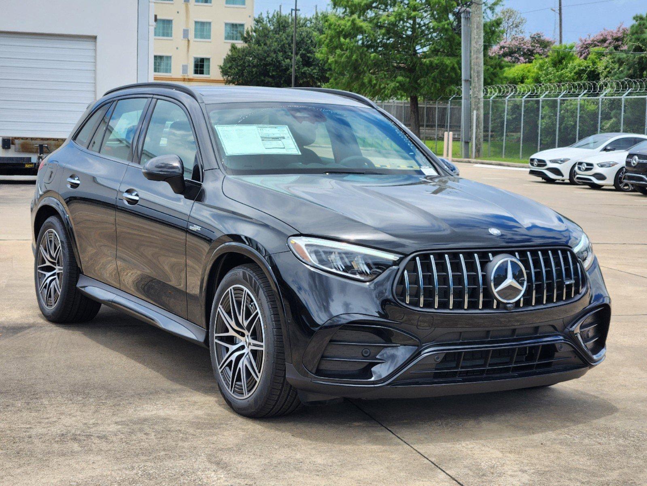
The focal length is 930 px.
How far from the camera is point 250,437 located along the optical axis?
13.5 feet

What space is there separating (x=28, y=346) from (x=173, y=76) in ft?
242

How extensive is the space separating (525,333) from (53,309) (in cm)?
354

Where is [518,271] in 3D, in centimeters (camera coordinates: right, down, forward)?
(86, 13, 408)

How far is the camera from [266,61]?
7375 centimetres

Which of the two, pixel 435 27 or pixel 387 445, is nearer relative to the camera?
pixel 387 445

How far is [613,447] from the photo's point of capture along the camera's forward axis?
409 cm

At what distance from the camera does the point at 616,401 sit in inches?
191

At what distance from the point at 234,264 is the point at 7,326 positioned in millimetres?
2445

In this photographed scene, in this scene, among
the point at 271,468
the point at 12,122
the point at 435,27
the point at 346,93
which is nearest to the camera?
the point at 271,468

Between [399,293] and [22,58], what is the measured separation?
18537 millimetres

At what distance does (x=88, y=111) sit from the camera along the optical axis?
6.72m

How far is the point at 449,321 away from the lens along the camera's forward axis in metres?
3.94

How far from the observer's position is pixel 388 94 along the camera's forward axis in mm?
53438

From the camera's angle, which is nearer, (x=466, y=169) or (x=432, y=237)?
(x=432, y=237)

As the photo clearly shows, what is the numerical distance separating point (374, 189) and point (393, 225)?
2.02 ft

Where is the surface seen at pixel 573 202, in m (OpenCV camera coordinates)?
(4.92, -0.80, 18.20)

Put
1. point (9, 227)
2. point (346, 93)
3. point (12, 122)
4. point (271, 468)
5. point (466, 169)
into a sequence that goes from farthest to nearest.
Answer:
point (466, 169) > point (12, 122) > point (9, 227) > point (346, 93) > point (271, 468)

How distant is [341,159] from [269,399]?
1.69 meters

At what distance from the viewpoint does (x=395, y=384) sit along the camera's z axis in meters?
3.98

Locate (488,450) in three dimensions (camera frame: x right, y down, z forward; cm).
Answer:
(71, 90, 400)

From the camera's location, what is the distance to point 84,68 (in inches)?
835

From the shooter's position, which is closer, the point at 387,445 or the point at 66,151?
the point at 387,445
